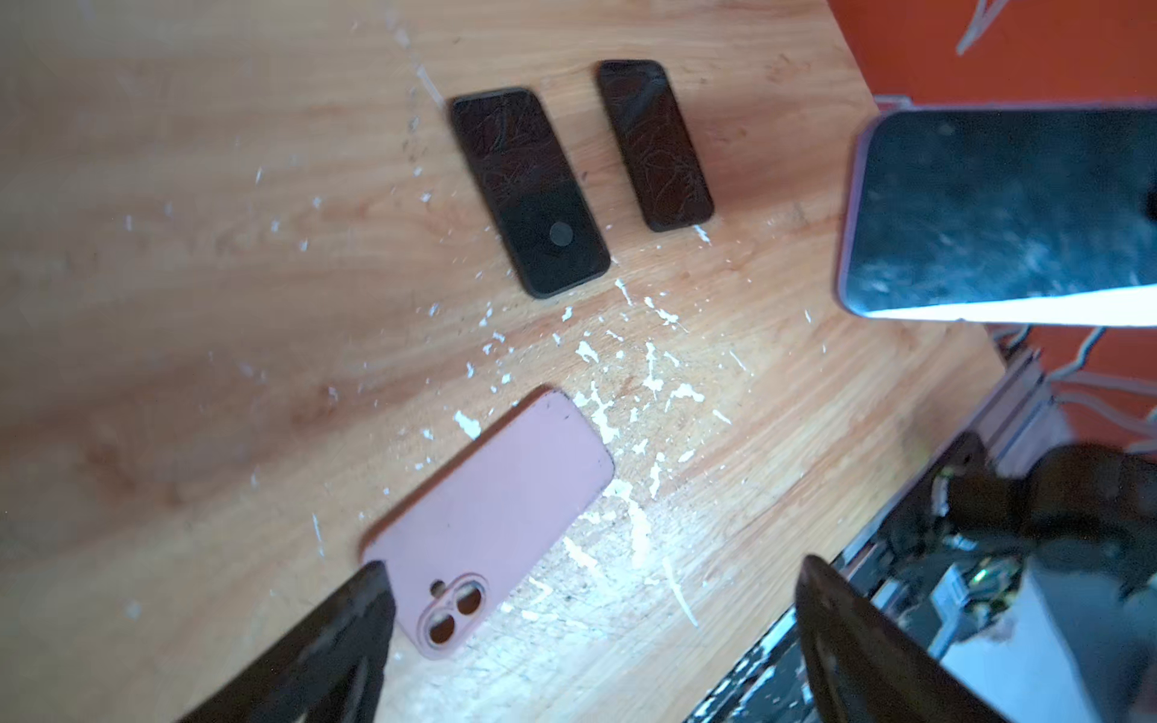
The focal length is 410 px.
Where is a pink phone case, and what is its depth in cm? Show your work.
Location: (472, 531)
Edges: (444, 467), (532, 567)
Size in pixels = sqrt((532 - 444)^2 + (567 - 467)^2) = 133 px
Real size: about 8.1 cm
Depth = focal length * real size / size in pixels = 410 * 8.1 / 133 = 25.0 cm
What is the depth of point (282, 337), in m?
0.231
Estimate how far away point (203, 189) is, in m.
0.231
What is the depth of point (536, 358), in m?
0.286
